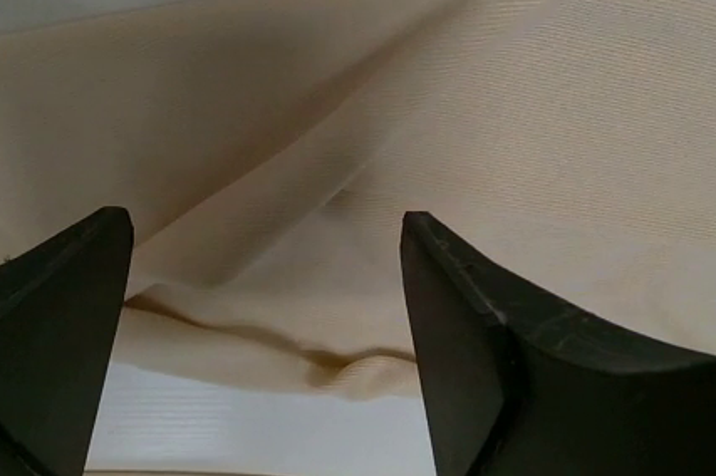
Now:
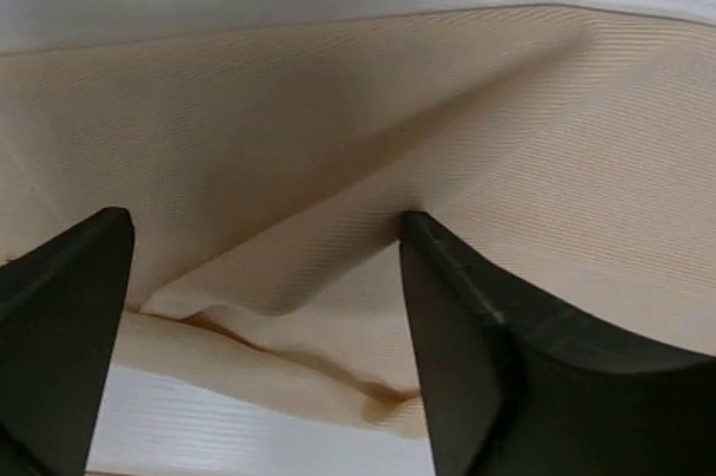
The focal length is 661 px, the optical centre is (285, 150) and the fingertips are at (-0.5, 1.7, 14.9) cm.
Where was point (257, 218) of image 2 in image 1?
[190, 192]
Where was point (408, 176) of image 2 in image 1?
[332, 137]
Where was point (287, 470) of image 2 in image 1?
[242, 446]
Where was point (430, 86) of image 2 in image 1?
[341, 48]
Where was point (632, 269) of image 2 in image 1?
[545, 213]
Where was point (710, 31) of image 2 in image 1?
out of view
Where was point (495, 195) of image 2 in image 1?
[413, 149]
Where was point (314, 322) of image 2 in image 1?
[254, 293]
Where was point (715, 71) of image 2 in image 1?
[598, 16]
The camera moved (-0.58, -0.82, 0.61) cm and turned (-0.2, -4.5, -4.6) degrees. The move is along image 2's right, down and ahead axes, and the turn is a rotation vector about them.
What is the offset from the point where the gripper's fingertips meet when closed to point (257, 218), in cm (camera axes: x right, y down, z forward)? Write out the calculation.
Same point in image 1: (190, 192)
Lens distortion: small
Corrected for the turn = (190, 192) rotated by (0.2, 4.5, 4.6) degrees = (240, 184)
Parallax in y = 184 − 218 = -34 px
Pixels from centre = 184 − 150 = 34 px
Depth = (focal length × move down − pixels from centre × move ahead) / parallax = (661 × (-0.82) − 34 × 0.61) / (-34) = (-542.02 − 20.74) / (-34) = -562.76 / (-34) = 16.6 cm
Right of the camera = (x − centre x) × depth / focal length = (257 − 285) × 16.6 / 661 = -0.7 cm
Down from the camera = (y − centre y) × depth / focal length = (218 − 150) × 16.6 / 661 = 1.7 cm
Offset = (right, down, depth) − fingertips = (-0.7, 1.7, 16.6) − (-0.5, 1.7, 14.9) = (-0.2, 0.0, 1.7) cm
Between the fingers? maybe
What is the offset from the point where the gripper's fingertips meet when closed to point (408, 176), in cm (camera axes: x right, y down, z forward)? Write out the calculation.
Same point in image 1: (332, 137)
Lens distortion: small
Corrected for the turn = (332, 137) rotated by (0.2, 4.5, 4.6) degrees = (386, 141)
Parallax in y = 141 − 176 = -35 px
Pixels from centre = 141 − 150 = -9 px
Depth = (focal length × move down − pixels from centre × move ahead) / parallax = (661 × (-0.82) − (-9) × 0.61) / (-35) = (-542.02 − (-5.49)) / (-35) = -536.53 / (-35) = 15.3 cm
Right of the camera = (x − centre x) × depth / focal length = (408 − 285) × 15.3 / 661 = 2.8 cm
Down from the camera = (y − centre y) × depth / focal length = (176 − 150) × 15.3 / 661 = 0.6 cm
Offset = (right, down, depth) − fingertips = (2.8, 0.6, 15.3) − (-0.5, 1.7, 14.9) = (3.3, -1.1, 0.4) cm
Between the fingers? maybe
